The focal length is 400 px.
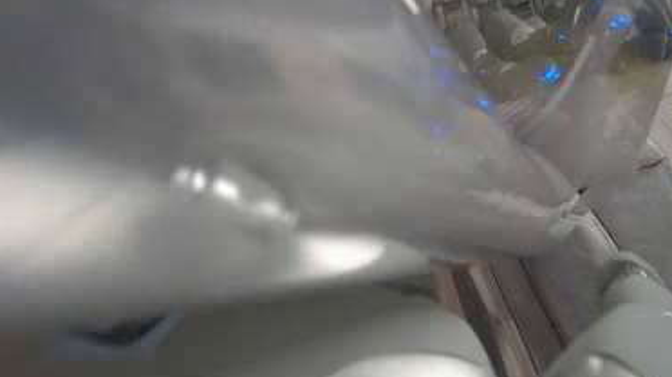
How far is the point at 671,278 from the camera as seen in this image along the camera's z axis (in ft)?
1.452

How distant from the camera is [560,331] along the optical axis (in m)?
0.474

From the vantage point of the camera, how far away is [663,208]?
0.488 meters

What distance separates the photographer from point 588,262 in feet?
1.601

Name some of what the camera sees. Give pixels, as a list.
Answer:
- film (185, 76)

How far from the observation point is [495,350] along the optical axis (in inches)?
20.73
